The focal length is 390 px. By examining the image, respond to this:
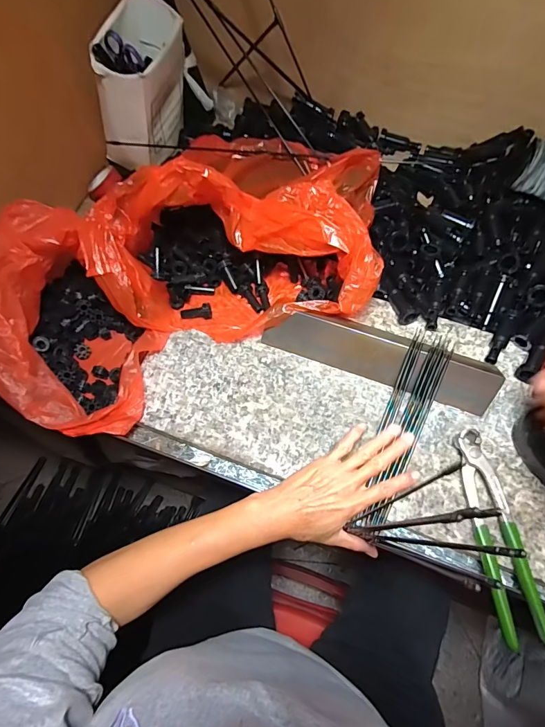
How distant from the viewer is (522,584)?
351 mm

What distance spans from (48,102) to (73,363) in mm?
344

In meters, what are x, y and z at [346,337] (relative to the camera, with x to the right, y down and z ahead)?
(0.086, -0.026, 0.456)

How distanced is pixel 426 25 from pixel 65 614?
78.7 centimetres

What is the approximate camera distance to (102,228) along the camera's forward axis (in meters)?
0.45

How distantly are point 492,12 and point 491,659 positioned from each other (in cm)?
122.6

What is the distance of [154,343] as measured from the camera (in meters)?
0.48

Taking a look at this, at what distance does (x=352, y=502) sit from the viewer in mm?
366

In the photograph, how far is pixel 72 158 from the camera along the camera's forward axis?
59.8cm

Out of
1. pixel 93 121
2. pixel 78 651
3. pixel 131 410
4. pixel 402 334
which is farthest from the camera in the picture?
pixel 93 121

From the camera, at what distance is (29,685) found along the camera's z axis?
9.08 inches

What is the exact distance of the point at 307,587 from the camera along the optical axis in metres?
0.99

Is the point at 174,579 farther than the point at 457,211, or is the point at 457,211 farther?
the point at 457,211

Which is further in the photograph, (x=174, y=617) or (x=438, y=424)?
(x=174, y=617)

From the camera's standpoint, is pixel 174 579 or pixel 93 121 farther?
pixel 93 121

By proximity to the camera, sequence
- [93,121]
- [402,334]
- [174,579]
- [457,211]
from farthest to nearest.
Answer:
[93,121], [457,211], [402,334], [174,579]

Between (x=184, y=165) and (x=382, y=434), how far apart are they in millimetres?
338

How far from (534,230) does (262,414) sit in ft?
1.40

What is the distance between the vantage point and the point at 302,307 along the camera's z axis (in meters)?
0.46

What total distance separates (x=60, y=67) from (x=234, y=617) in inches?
31.17

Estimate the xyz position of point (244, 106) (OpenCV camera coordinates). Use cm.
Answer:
(-4.6, -41.6, 69.5)

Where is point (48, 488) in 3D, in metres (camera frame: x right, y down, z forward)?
(-0.669, 0.380, 1.117)

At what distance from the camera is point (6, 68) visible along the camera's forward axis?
1.590ft
